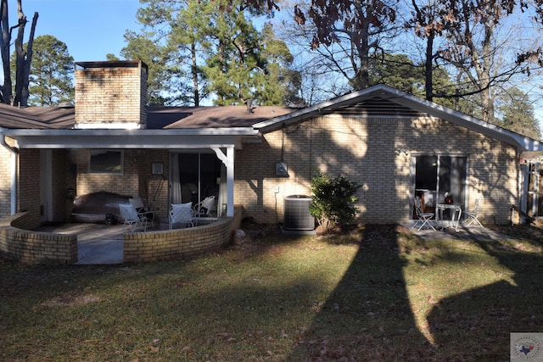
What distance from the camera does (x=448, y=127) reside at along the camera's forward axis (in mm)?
12391

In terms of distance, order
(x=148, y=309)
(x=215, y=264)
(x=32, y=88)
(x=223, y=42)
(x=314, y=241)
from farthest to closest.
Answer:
(x=32, y=88) → (x=223, y=42) → (x=314, y=241) → (x=215, y=264) → (x=148, y=309)

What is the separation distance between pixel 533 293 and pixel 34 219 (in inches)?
462

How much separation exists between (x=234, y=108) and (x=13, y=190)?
7.98 m

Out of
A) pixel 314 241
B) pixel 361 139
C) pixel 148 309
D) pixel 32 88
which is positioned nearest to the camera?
pixel 148 309

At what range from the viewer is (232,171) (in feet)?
33.4

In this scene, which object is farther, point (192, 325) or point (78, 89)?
point (78, 89)

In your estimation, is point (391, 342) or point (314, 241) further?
point (314, 241)

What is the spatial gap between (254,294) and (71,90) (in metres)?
42.5

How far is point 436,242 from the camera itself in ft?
33.4

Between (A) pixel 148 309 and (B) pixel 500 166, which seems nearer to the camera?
(A) pixel 148 309

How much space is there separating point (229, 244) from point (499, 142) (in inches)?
342

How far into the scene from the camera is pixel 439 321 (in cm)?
527

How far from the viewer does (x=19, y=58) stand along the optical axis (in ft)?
86.0

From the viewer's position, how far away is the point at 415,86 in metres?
32.3

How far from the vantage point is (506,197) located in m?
12.6

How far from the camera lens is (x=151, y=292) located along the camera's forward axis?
6.39 metres

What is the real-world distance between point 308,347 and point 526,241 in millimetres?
8567

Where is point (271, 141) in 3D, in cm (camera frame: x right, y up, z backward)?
(1, 120, -1248)

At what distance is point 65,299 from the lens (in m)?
6.02

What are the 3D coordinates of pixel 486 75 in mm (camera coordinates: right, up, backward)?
(11507, 5674, -22234)

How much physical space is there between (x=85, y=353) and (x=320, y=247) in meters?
6.43

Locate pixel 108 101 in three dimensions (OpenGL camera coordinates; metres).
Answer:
(-4.50, 2.20, -11.45)
